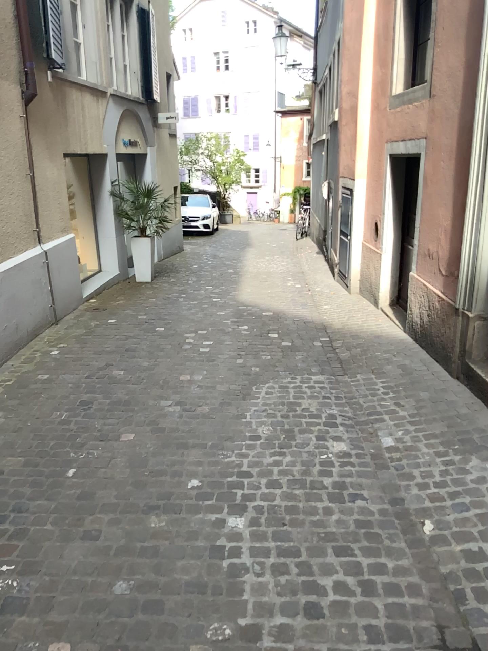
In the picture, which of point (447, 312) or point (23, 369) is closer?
point (447, 312)

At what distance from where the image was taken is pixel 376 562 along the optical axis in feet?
7.25

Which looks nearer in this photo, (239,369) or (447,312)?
(447,312)

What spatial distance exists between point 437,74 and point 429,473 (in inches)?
111

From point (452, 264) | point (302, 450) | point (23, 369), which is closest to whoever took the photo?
point (302, 450)

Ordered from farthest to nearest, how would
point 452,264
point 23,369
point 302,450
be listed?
point 23,369 → point 452,264 → point 302,450

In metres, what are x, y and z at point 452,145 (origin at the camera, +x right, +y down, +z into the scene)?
(1.49, -1.23, 3.84)

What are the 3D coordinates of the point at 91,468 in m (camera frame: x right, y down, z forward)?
(-0.82, 0.81, 2.92)

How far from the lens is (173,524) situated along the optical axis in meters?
2.46

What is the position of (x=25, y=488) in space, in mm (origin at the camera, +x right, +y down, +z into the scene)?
(-1102, 860, 2732)

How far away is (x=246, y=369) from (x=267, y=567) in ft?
7.73

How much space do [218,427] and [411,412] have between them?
49.8 inches

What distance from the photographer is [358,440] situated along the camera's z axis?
3229 mm

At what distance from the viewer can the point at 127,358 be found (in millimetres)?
4680

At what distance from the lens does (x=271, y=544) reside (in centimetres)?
232

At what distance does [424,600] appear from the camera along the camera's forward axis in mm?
2008

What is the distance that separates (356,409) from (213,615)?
1968mm

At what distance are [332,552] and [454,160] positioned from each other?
285 cm

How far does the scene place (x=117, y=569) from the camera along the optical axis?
2.17m

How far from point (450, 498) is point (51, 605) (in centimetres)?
183

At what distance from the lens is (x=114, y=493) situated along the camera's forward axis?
8.81ft

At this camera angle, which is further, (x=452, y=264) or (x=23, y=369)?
(x=23, y=369)

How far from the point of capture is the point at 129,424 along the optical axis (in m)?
3.44
